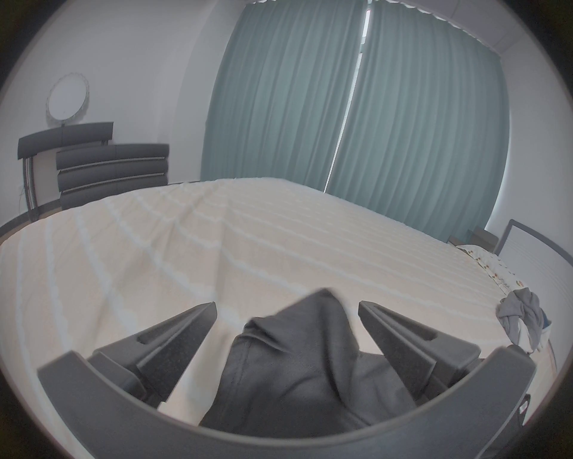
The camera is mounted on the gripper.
Along the camera's viewing axis, pixel x=195, y=176 is 1860 mm out.
Seen from the camera, pixel x=285, y=309 lies at a depth of 153 mm.
Measured from the camera, pixel x=389, y=178 is 1125 mm away.
The vector from pixel x=163, y=238 to pixel x=391, y=209 has a length of 1503 mm.
Pixel x=394, y=243 sits 459 mm from the camera.
